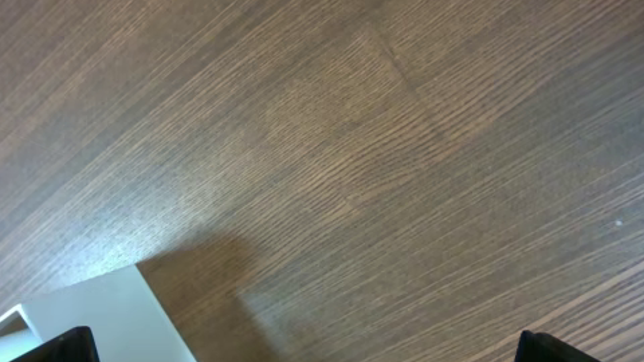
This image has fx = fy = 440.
Ranking pixel (85, 79) and pixel (399, 334) by depth, the farther comes out as pixel (85, 79).
Pixel (517, 59) appears at a camera distance of 27.4 centimeters.
From the lens, pixel (466, 254) is about 28.3 centimeters away.
The straight-line distance between pixel (85, 79) and pixel (399, 334) is 30.4 centimeters.
Between pixel (106, 187) and pixel (545, 263), the one more in the foreground is pixel (545, 263).
